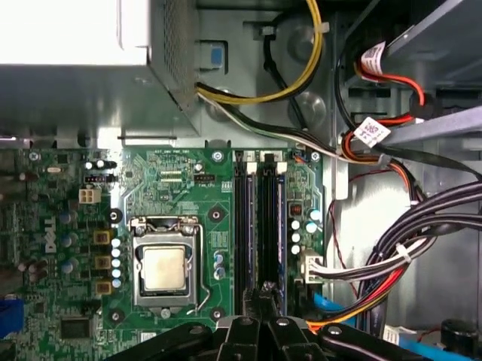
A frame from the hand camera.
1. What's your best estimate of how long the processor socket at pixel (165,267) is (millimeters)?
66 mm.
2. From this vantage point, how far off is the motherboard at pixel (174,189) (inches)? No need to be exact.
9 in.
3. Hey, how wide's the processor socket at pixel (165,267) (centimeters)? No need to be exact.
5 cm.
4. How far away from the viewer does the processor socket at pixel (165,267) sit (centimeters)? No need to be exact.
22 cm.
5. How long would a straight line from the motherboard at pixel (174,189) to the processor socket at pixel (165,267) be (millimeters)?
57 mm.
